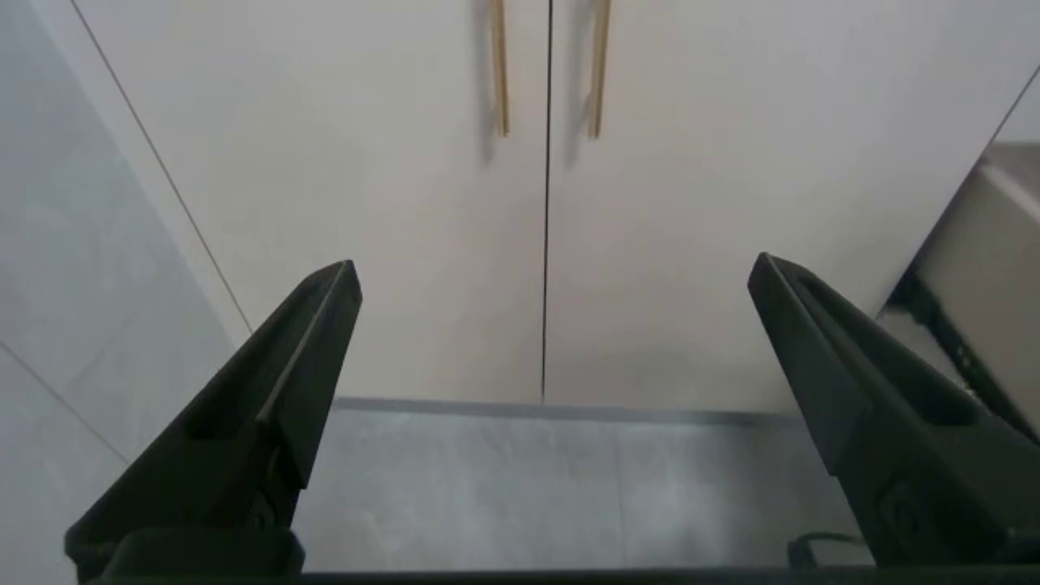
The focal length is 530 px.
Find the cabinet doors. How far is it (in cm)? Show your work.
Pixel: (732, 195)
Edges: (551, 206), (946, 206)
Size in the image = 946 - 551 = 395 px
Physical size ≈ 38.6 cm
Distance from the camera = focal length · physical size / size in the image = 530 · 38.6 / 395 = 51.8 cm
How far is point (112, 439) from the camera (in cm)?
52.6
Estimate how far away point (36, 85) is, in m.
0.432
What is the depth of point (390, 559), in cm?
70.7
